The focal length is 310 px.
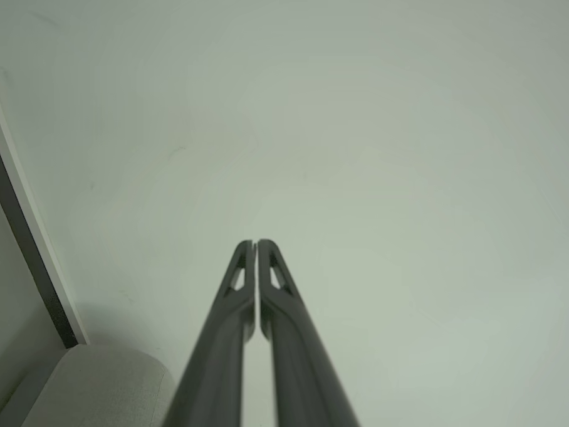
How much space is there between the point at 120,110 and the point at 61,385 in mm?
550

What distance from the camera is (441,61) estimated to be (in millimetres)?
529

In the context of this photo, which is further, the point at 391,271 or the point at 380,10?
the point at 391,271

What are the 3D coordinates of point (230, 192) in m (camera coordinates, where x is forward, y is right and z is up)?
(0.601, -0.107, 0.042)

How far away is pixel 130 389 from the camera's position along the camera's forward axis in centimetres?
56.1

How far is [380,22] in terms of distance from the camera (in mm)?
493

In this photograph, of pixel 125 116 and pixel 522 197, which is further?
pixel 522 197

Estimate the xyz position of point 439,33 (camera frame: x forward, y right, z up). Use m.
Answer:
(0.509, 0.244, 0.284)

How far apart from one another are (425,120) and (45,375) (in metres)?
0.90

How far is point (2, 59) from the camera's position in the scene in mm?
443

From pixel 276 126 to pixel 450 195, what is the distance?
0.38 m

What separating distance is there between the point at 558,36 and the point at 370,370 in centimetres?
86.3

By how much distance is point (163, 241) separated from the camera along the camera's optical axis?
0.64 metres

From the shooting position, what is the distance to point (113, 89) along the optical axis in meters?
0.49

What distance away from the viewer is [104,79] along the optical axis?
1.572 ft

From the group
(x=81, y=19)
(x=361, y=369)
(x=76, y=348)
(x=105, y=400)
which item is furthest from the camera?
(x=361, y=369)

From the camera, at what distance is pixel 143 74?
484mm

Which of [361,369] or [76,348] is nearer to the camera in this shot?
[76,348]

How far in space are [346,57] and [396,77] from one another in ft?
0.30

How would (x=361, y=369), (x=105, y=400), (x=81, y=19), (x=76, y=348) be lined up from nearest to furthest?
(x=81, y=19)
(x=105, y=400)
(x=76, y=348)
(x=361, y=369)

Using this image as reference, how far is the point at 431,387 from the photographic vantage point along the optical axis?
3.155ft

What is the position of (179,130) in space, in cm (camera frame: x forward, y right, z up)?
(53.3, -18.8, 15.0)

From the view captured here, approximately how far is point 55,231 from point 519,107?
3.083 feet
